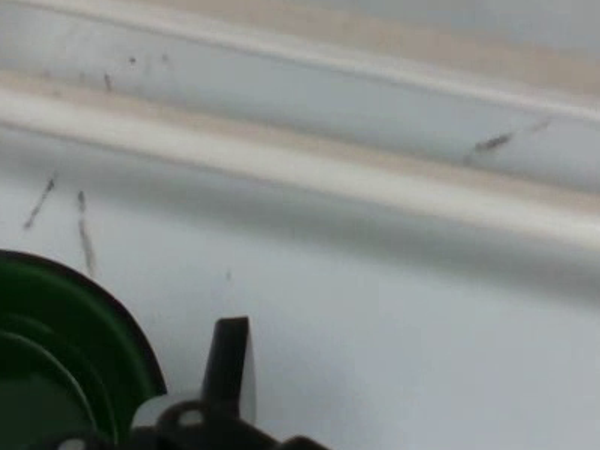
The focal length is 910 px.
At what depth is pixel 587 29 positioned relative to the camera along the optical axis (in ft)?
1.59

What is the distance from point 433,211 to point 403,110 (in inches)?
5.11

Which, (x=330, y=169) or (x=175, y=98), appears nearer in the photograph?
(x=330, y=169)

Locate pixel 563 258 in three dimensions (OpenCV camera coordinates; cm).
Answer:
(12.0, 1.5, 41.6)

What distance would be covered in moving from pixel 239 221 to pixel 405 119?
0.319 feet

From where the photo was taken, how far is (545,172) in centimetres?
43.4

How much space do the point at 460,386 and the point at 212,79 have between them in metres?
0.19

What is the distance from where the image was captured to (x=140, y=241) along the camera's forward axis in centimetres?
41.6

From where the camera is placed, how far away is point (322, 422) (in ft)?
1.27

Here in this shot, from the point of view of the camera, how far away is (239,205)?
42.4cm

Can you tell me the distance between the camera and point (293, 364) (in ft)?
1.30

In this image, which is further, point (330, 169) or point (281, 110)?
point (281, 110)

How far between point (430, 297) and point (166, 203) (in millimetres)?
129

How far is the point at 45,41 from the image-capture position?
1.509 ft

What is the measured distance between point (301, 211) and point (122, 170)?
0.09 metres

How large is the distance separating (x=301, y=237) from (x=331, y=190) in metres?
0.09

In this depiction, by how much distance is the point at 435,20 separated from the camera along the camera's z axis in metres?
0.49

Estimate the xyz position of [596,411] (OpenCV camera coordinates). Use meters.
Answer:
(0.126, 0.080, 0.389)

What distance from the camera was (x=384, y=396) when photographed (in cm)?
39.1

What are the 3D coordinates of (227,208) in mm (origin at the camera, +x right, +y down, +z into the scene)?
(-34, -8, 423)
